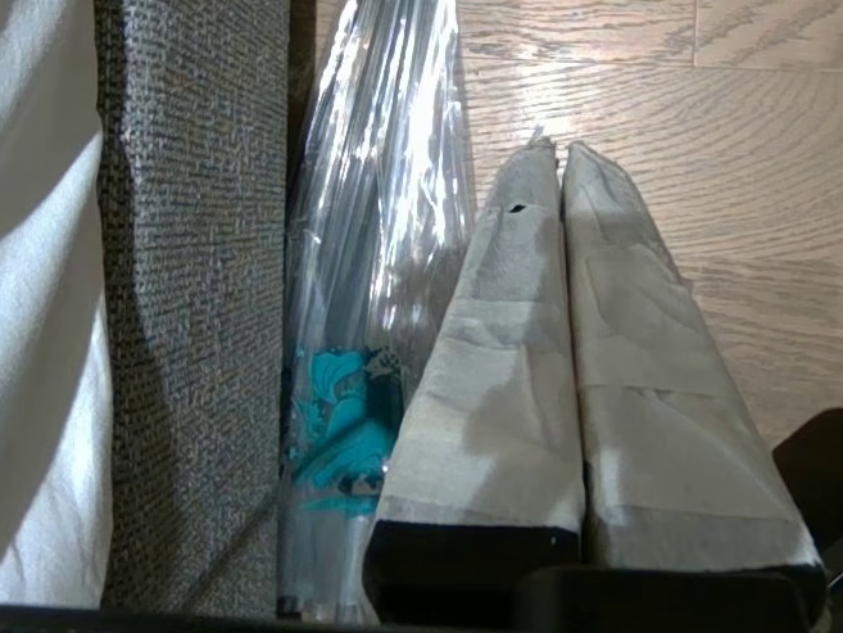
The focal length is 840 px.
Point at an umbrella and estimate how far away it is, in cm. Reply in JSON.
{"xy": [383, 184], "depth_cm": 53.1}
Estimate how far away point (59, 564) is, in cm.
22.4
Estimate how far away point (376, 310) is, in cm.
51.3
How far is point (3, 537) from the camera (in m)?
0.207
